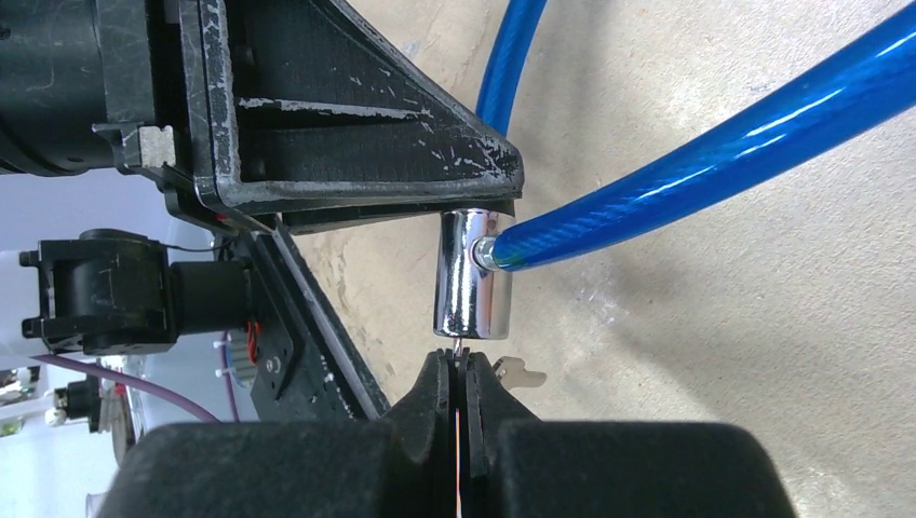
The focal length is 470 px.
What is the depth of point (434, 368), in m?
0.118
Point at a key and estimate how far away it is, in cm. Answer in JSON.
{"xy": [459, 348], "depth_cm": 13.8}
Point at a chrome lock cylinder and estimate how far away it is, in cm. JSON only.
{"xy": [473, 275], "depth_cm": 13.8}
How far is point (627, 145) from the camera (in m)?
0.175
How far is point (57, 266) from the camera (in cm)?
30.9
